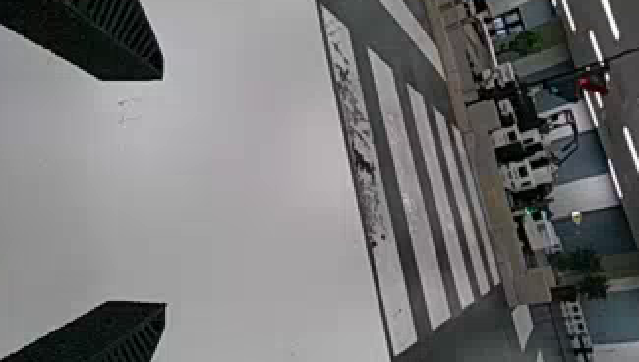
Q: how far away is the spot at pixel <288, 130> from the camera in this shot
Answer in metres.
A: About 0.53 m
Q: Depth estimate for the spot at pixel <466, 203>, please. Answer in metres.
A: About 5.26 m
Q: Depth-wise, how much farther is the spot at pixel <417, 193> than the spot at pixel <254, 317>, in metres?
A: About 3.21 m
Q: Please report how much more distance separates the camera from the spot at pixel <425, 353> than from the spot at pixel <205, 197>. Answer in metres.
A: About 2.39 m
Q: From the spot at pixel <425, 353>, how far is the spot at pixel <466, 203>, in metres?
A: About 2.86 m
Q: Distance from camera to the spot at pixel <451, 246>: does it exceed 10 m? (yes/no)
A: No
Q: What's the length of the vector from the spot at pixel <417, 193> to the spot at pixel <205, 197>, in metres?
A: About 3.35 m
